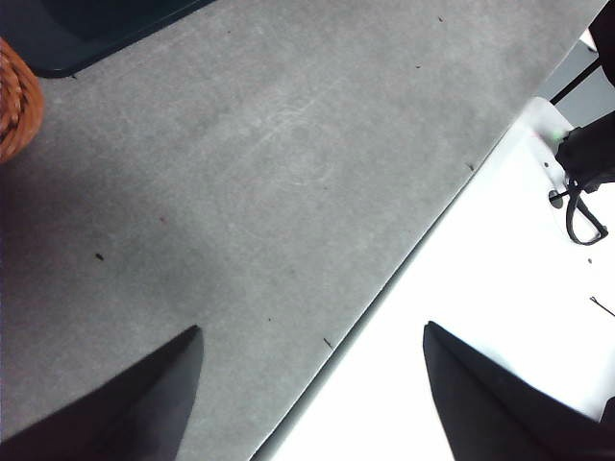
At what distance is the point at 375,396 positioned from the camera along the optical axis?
31.1 cm

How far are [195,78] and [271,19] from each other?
0.092 m

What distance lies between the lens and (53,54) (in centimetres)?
28.3

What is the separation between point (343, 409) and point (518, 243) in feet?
0.751

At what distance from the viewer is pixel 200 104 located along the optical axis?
318mm

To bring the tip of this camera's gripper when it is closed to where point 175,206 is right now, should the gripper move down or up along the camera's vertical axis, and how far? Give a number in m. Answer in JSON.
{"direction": "up", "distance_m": 0.046}

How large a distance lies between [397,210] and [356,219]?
4.1cm

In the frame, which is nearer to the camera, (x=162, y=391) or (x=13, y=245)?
(x=162, y=391)

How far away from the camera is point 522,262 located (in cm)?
40.2

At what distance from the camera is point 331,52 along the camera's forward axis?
38.0cm

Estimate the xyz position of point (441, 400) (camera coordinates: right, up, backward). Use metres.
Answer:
(0.031, -0.041, -0.107)

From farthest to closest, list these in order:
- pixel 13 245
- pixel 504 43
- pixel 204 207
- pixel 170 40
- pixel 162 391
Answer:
1. pixel 504 43
2. pixel 170 40
3. pixel 204 207
4. pixel 13 245
5. pixel 162 391

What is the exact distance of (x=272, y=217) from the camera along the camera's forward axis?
31.7 centimetres

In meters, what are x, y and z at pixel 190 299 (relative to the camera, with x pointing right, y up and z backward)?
(-0.079, -0.044, -0.280)

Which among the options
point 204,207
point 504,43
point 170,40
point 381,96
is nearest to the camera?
point 204,207

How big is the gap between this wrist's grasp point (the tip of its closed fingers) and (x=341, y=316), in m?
0.199

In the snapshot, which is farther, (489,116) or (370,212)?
(489,116)

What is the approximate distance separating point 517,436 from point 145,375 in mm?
72

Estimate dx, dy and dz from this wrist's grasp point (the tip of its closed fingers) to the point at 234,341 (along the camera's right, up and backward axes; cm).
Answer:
(-5.3, -4.2, -16.1)

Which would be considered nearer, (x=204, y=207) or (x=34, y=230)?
(x=34, y=230)

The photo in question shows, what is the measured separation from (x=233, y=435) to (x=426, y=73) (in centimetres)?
35.2

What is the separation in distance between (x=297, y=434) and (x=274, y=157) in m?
0.194

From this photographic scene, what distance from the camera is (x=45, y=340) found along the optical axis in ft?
0.797

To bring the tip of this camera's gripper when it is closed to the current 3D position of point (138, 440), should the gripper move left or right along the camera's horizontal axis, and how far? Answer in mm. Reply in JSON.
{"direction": "left", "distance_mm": 36}

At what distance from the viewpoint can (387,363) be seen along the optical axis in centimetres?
32.2

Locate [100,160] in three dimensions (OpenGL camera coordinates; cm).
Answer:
(-13.7, 4.5, -28.0)

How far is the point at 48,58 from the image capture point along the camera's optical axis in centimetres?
28.1
